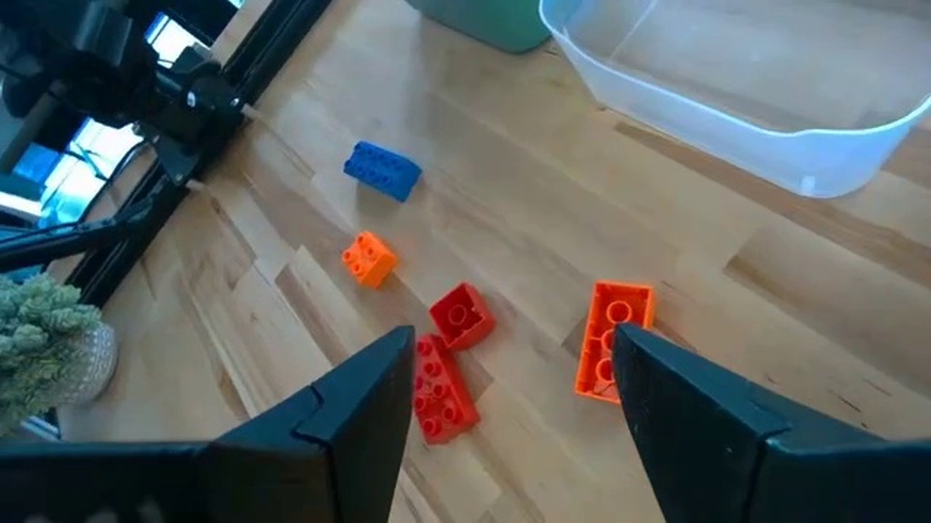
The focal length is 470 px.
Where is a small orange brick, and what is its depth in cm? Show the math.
Pixel: (368, 260)
Edges: (353, 244), (386, 278)
Size in the image = sqrt((386 - 353)^2 + (278 - 244)^2) = 47 px
Actual size ≈ 3.8 cm
Depth = focal length * actual size / size in the image = 470 * 3.8 / 47 = 38.0 cm
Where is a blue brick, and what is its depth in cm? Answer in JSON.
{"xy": [381, 169], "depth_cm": 39.0}
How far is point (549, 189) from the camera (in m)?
0.332
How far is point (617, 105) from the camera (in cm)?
32.0
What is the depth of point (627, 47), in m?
0.338
